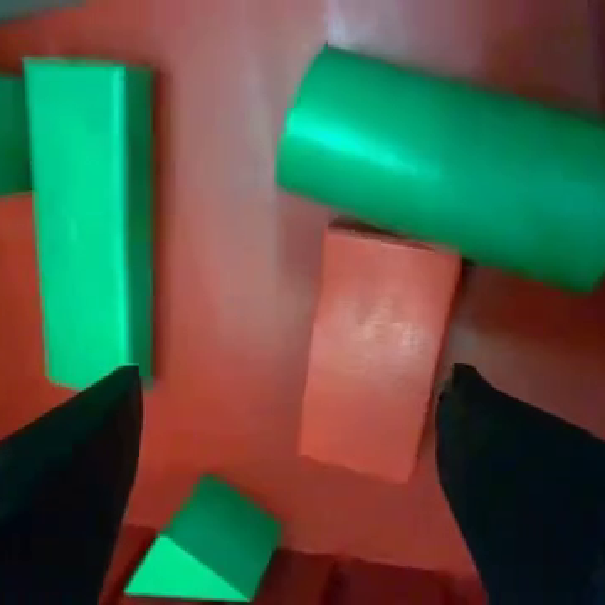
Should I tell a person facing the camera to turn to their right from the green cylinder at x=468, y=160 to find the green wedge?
yes
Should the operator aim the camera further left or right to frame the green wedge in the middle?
left
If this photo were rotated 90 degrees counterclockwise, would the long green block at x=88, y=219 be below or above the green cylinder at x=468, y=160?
below
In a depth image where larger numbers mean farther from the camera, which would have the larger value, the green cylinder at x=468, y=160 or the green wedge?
the green wedge
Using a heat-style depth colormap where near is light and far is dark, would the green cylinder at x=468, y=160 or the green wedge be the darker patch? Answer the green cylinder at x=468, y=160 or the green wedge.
the green wedge
